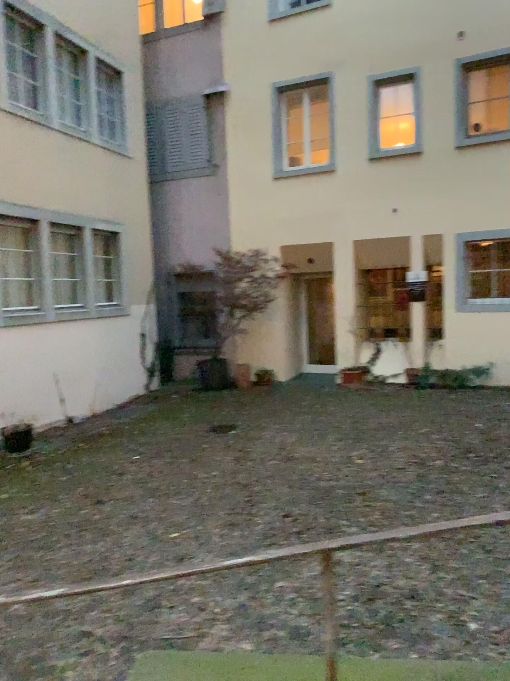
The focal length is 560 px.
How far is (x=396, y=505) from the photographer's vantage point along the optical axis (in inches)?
174

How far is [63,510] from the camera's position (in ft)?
15.2

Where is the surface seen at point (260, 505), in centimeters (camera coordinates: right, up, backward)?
(5, -142, -464)

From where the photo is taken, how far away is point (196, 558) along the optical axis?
375 cm

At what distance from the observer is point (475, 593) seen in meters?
3.08

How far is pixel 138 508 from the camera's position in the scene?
4.68m

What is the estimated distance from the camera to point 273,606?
3074 millimetres

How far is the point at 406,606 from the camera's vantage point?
2.95 metres

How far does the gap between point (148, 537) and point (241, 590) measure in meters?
1.06

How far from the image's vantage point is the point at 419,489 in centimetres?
474

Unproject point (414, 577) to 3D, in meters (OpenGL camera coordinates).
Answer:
(0.93, -1.42, -3.27)

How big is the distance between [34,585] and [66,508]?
4.09 ft

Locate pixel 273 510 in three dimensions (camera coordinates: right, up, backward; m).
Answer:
(0.16, -1.43, -4.52)

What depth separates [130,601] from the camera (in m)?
3.29
